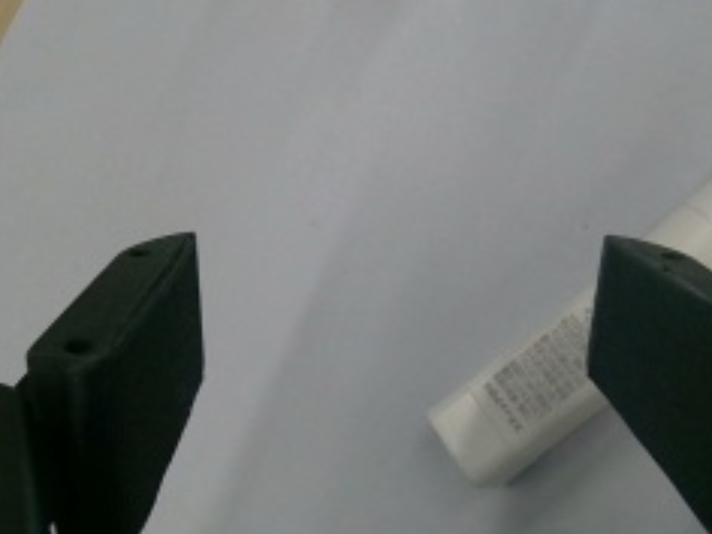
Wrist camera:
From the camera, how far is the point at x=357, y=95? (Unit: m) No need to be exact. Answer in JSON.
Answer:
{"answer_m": 0.21}
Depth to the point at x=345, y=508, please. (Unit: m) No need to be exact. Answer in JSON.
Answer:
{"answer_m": 0.17}
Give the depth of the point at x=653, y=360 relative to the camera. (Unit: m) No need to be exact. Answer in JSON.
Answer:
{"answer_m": 0.09}
